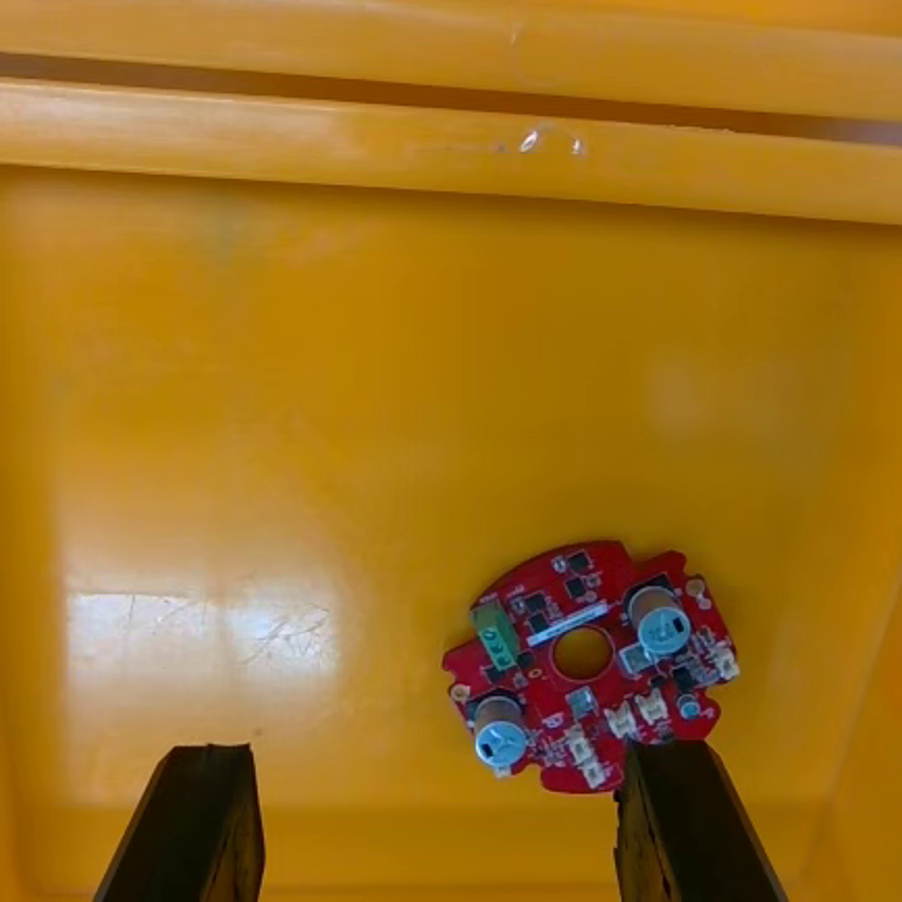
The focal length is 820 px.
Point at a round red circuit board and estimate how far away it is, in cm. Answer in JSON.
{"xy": [562, 705], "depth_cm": 26.8}
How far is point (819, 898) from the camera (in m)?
0.314
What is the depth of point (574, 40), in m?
0.146
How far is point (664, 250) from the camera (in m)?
0.227
